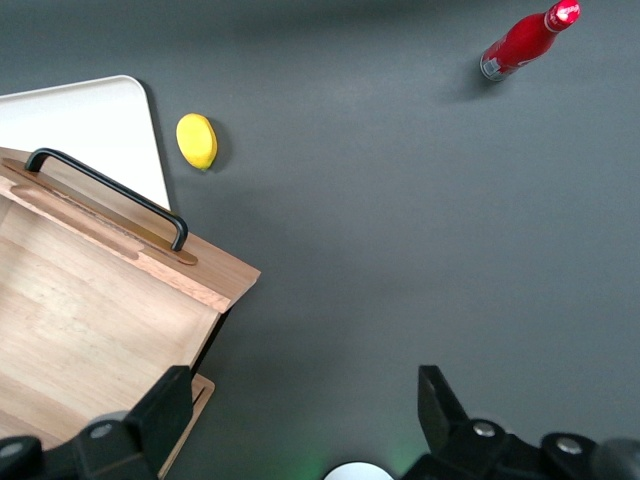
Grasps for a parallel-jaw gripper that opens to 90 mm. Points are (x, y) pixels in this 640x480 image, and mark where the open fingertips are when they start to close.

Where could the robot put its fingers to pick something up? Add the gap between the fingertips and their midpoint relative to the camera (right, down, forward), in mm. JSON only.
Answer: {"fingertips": [[175, 152], [226, 131]], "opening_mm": 88, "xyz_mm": [-195, -156, 606]}

